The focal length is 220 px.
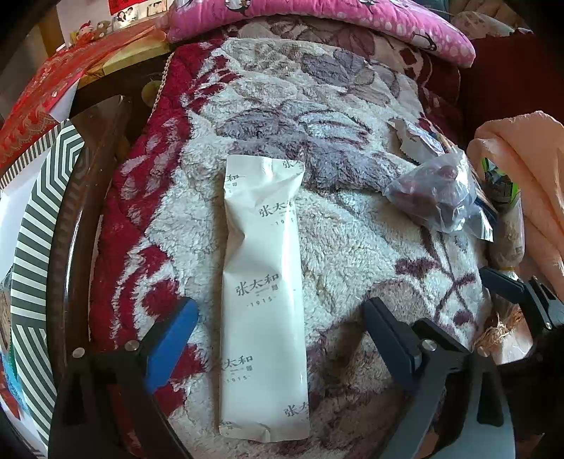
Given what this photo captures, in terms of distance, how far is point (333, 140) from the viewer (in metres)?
0.158

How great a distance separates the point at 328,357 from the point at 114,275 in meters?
0.147

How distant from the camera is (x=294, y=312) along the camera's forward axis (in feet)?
0.320

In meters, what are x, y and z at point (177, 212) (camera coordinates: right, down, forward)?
(-0.066, -0.016, 0.126)

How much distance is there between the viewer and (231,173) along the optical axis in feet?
0.407

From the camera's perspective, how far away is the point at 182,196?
130mm

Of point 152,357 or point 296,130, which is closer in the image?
point 152,357

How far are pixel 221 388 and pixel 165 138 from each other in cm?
19.0

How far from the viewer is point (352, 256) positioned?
0.124 m

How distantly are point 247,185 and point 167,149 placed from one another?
0.282 ft

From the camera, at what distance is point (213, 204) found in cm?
12.8

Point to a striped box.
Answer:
[38,219]

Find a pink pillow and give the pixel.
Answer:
(317,7)

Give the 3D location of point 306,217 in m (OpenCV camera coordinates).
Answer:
(0.015, -0.012, 0.128)

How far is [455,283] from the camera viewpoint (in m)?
0.126

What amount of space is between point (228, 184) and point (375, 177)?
0.320 feet

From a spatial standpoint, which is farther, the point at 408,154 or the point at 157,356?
the point at 408,154

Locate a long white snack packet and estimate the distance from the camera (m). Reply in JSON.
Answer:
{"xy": [262, 282], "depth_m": 0.099}

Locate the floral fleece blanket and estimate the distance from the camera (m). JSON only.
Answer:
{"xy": [352, 247], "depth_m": 0.126}

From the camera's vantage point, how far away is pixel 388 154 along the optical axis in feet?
0.504
